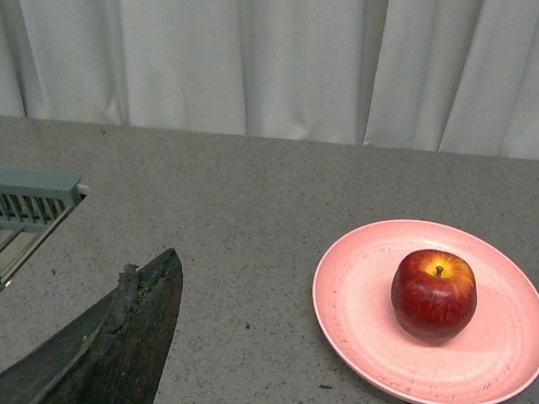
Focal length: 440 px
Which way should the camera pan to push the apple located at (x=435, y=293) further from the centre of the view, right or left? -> Left.
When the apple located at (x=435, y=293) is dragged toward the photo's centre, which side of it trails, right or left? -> Right.
